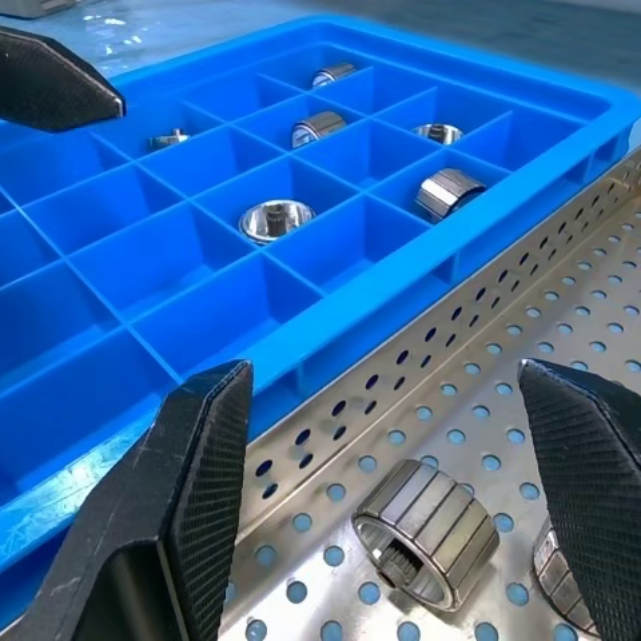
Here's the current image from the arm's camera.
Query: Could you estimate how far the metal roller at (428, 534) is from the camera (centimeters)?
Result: 12.9 centimeters
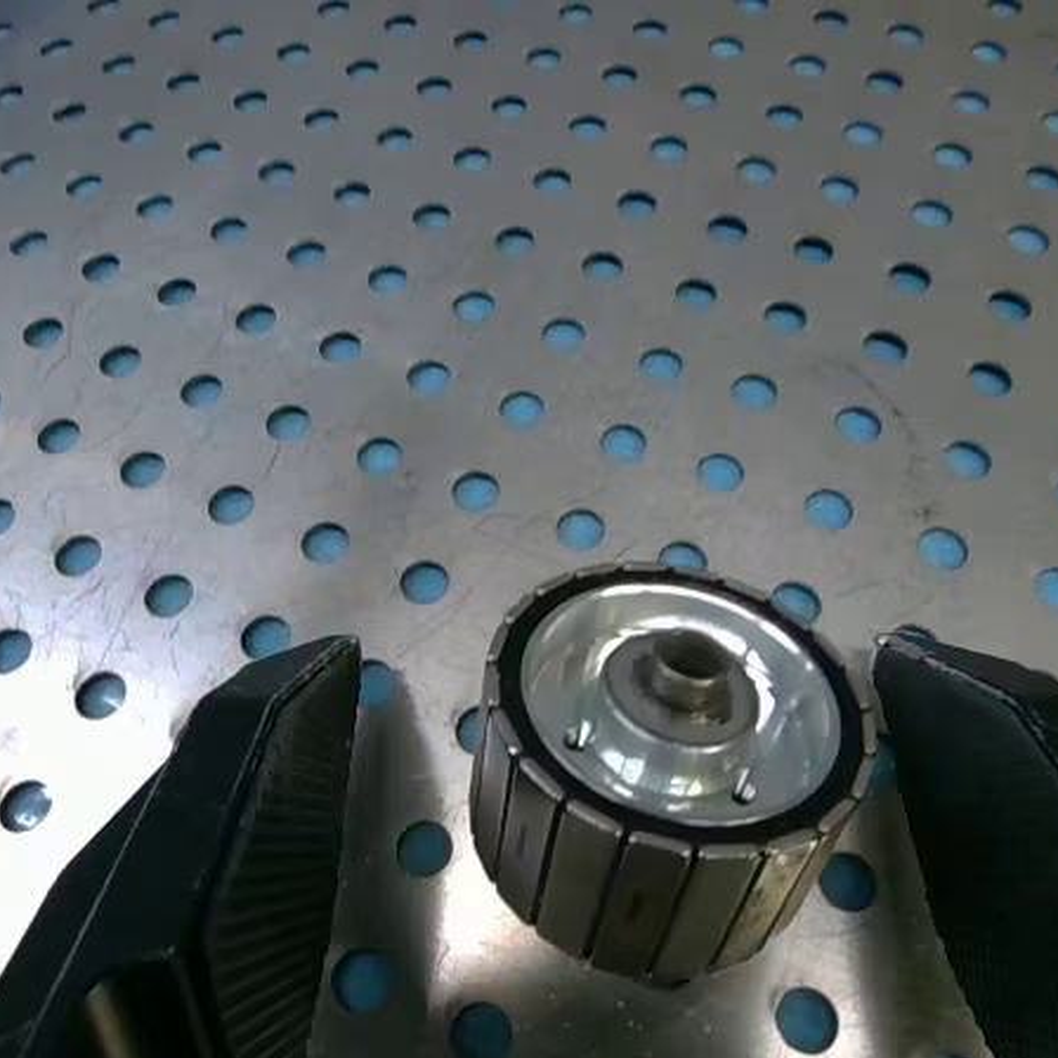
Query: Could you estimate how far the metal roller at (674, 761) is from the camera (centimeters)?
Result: 8.5 centimeters
